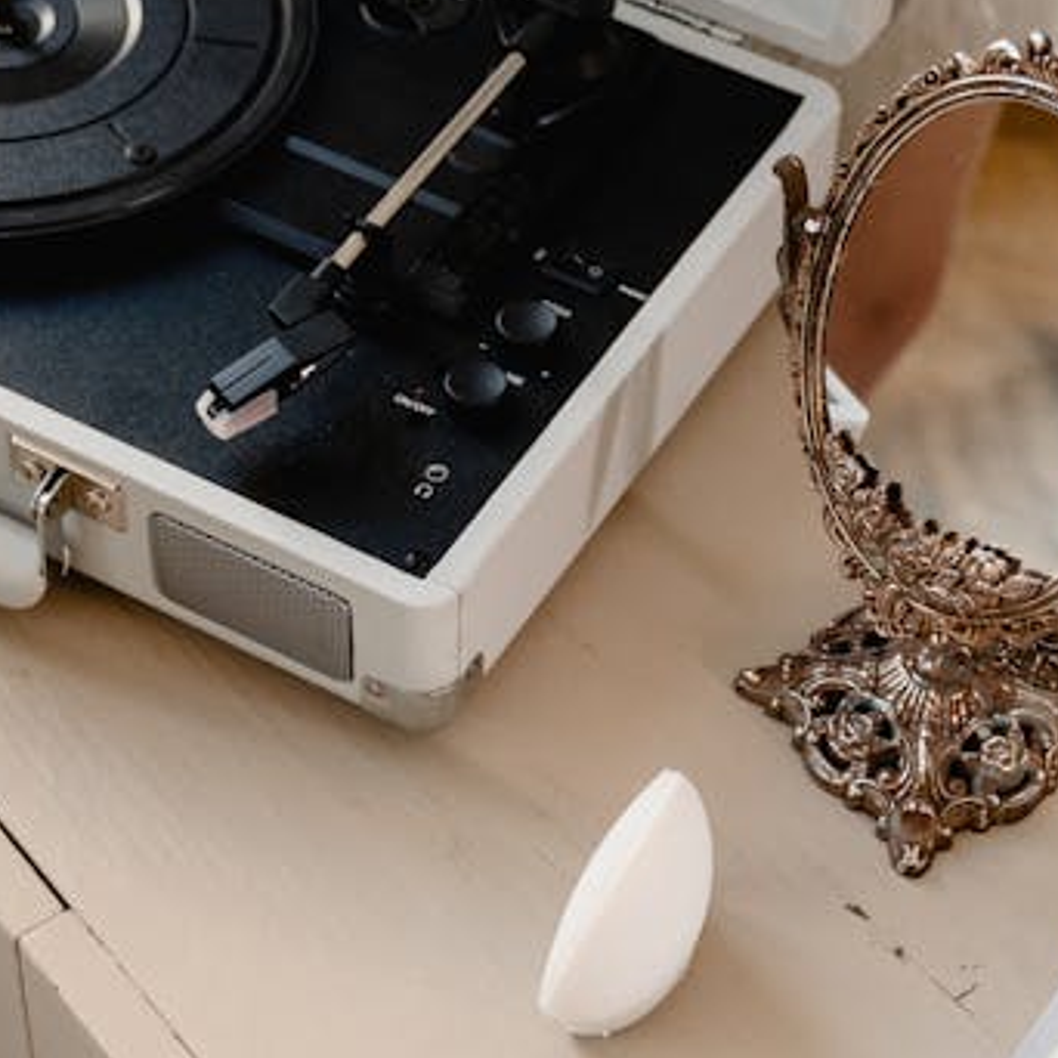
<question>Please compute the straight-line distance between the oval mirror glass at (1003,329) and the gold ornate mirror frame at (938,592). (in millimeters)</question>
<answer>77</answer>
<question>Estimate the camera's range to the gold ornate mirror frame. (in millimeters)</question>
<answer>1134</answer>
